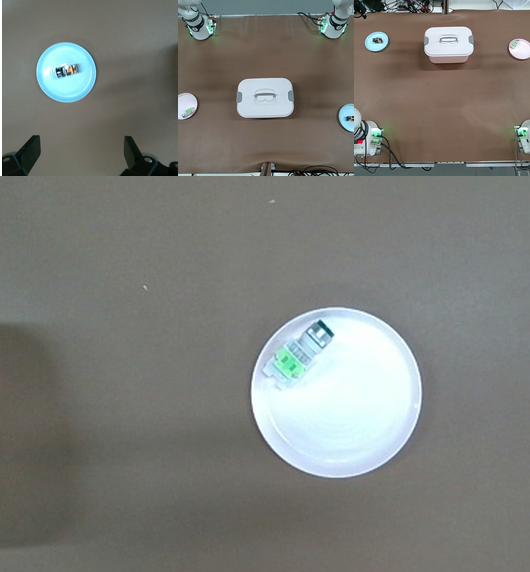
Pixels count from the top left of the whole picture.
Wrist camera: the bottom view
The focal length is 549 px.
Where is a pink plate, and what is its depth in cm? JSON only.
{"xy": [363, 416], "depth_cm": 60.6}
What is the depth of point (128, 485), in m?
0.622
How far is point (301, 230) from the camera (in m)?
0.586
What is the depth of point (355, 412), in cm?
60.7
